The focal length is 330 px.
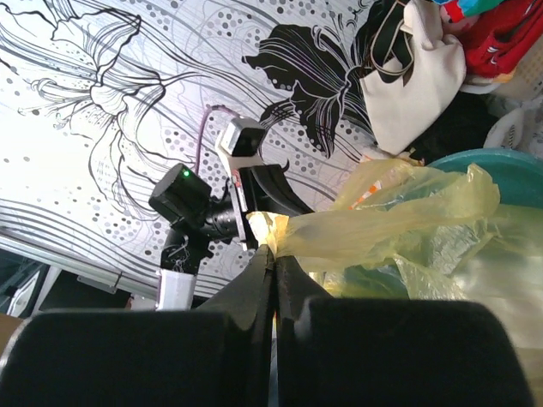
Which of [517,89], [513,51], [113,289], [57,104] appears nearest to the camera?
[513,51]

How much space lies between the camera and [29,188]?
771 millimetres

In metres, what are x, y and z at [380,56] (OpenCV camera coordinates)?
(0.231, -0.311, 0.706)

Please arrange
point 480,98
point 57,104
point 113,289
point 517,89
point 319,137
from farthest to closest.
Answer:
point 113,289 → point 319,137 → point 57,104 → point 480,98 → point 517,89

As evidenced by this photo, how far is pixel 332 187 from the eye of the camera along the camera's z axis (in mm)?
921

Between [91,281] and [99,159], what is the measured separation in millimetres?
389

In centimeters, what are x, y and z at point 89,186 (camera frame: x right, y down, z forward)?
(-43.6, -4.1, 79.6)

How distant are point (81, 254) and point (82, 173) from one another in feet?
0.702

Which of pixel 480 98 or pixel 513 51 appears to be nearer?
pixel 513 51

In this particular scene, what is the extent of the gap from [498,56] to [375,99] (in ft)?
0.977

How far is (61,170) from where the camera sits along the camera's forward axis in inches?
30.41

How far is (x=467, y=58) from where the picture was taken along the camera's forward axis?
1.867 ft

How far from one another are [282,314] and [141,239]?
0.862m

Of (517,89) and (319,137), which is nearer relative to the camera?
(517,89)

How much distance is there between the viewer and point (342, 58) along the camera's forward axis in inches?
32.24

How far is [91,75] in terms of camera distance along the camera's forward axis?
0.726m

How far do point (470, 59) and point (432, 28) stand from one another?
0.087 m

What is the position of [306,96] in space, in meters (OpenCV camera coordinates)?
(0.088, -0.266, 0.831)

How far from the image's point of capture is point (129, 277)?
887 mm

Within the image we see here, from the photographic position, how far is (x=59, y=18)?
2.247ft

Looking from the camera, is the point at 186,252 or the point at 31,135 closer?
the point at 186,252

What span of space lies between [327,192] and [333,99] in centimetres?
24.4

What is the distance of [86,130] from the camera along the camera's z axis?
0.757 meters
